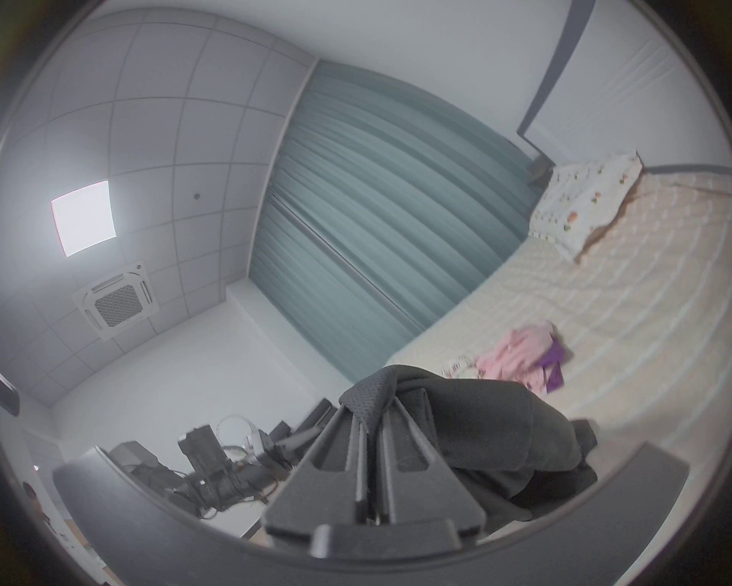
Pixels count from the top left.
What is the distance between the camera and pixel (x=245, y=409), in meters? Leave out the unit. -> 2.218
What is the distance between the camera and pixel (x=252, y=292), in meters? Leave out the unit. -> 3.076
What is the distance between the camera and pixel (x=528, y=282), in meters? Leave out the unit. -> 0.672
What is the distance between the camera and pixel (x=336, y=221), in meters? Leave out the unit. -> 1.952
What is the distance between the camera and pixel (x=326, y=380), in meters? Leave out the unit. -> 2.789
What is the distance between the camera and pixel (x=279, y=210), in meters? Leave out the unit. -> 2.278
